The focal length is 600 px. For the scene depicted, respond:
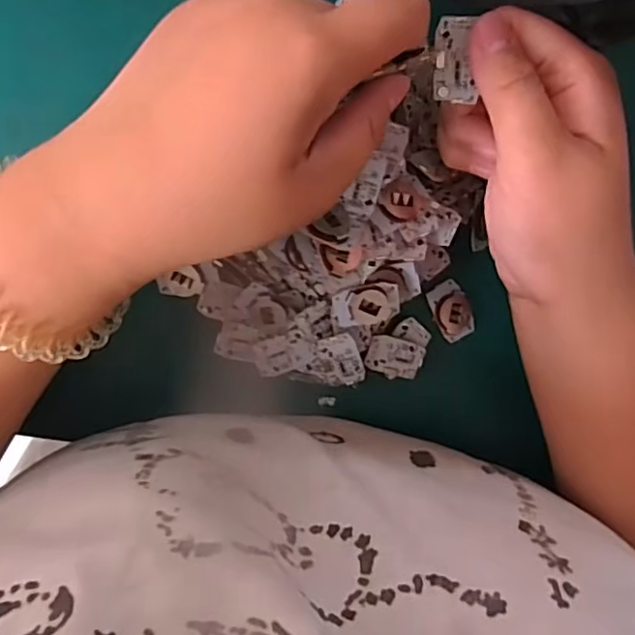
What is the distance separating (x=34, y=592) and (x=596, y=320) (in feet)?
0.67

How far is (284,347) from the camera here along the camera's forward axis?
287 mm

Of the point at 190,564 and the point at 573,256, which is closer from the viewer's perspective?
the point at 190,564

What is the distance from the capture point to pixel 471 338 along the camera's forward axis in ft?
1.02

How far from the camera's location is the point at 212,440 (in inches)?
9.90

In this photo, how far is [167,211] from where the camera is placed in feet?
0.57

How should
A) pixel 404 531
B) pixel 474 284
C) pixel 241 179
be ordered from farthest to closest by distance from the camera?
1. pixel 474 284
2. pixel 404 531
3. pixel 241 179

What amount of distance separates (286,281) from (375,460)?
8.9cm

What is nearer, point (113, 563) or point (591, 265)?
point (113, 563)

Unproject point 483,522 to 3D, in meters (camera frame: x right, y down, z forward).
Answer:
(0.063, 0.076, 0.236)

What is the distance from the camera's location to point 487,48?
204 millimetres

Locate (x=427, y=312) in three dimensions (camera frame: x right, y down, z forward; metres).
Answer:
(0.055, -0.004, 0.305)

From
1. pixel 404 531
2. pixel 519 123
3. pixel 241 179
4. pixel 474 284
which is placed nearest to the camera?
pixel 241 179

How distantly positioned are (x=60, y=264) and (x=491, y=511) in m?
0.18

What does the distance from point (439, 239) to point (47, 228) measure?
0.17 meters

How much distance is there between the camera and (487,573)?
21.5 cm

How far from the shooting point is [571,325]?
229mm

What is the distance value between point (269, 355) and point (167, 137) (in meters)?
0.14

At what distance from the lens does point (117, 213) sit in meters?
0.17

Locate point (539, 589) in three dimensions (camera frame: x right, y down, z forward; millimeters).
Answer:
(73, 89, 209)

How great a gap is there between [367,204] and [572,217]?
83 mm

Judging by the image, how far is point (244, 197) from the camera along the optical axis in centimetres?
17.4

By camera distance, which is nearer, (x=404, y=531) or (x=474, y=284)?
(x=404, y=531)
